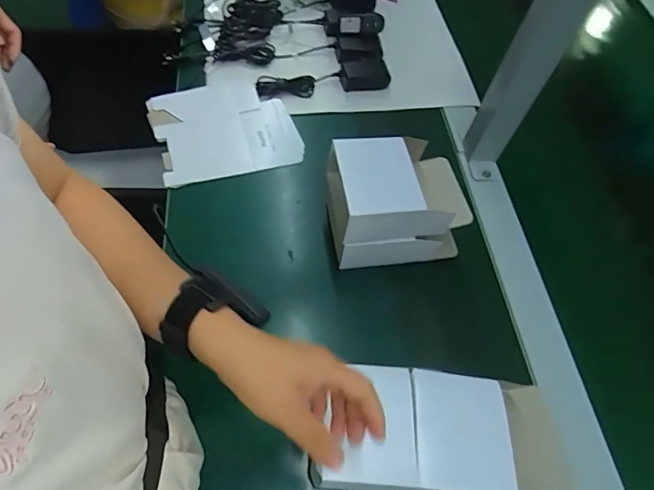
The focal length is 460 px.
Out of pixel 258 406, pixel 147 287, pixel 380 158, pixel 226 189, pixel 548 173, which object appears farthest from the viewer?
pixel 548 173

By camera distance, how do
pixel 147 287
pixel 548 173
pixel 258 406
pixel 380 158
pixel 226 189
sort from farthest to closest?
pixel 548 173, pixel 226 189, pixel 380 158, pixel 147 287, pixel 258 406

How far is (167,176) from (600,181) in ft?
2.26

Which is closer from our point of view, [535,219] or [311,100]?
[311,100]

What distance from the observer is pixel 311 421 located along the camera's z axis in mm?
298

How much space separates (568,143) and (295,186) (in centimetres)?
44.5

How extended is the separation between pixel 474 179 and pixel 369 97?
200mm

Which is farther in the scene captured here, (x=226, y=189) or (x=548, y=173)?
(x=548, y=173)

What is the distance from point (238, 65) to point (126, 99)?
0.31m

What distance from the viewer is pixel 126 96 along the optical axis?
0.88 m

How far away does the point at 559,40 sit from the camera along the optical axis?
1.783ft

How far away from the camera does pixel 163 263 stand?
0.35 meters

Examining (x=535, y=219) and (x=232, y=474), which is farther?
(x=535, y=219)

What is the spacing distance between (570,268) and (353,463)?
0.68 m

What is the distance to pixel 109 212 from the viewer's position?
346 mm

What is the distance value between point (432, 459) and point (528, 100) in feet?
1.56

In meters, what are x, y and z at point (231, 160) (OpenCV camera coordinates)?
(-0.130, -0.115, 0.612)

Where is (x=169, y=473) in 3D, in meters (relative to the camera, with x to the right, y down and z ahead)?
(-0.112, 0.162, 0.317)

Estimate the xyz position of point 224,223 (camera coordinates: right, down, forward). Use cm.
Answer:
(-14.9, -3.1, 65.3)

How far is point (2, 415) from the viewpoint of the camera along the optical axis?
0.544 feet

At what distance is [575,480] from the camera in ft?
1.63

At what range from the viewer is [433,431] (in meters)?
0.42

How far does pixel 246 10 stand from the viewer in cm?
75.9
